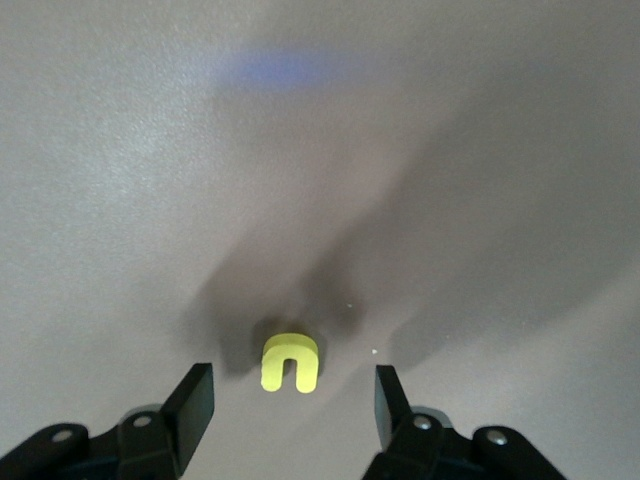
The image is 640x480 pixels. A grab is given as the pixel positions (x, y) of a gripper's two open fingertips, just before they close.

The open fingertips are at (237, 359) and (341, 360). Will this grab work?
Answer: Yes

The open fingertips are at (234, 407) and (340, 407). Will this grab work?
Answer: No

